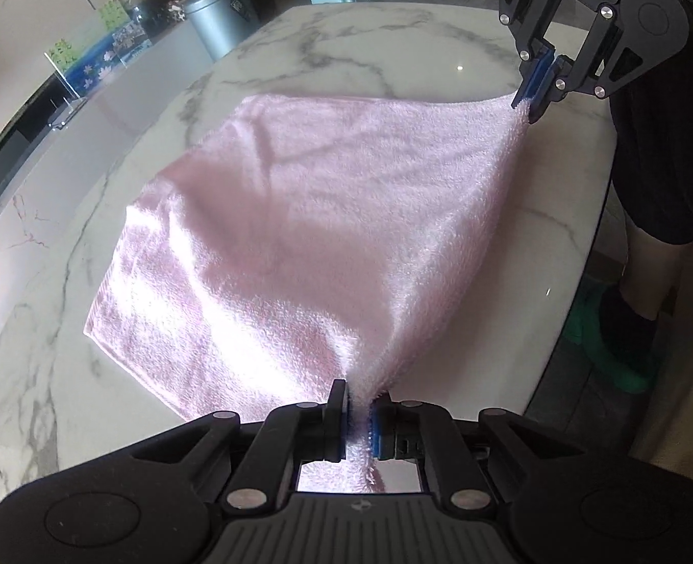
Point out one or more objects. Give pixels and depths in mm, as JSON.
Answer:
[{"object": "towel", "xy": [330, 224], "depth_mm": 261}, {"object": "tabletop", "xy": [35, 367], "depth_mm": 319}]

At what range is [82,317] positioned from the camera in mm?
324

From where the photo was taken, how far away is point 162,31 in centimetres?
122.1

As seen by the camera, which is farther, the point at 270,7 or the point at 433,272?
the point at 270,7

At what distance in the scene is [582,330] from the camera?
0.50 meters

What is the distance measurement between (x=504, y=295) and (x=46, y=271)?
0.54 metres

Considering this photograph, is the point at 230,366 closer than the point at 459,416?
No

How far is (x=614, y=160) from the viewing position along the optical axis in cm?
24.8

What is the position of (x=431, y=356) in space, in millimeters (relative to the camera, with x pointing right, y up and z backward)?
(49, -43, -212)

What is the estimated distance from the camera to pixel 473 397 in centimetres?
19.4

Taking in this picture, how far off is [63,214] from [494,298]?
1.53 m

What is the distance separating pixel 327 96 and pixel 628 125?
11.60 inches

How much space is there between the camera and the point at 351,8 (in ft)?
1.65

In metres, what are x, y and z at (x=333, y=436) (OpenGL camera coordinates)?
(-0.004, -0.043, -0.100)

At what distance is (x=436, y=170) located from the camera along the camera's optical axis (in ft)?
0.85

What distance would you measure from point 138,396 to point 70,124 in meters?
1.34

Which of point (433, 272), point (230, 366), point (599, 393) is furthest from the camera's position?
point (599, 393)

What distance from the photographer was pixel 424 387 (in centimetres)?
20.6
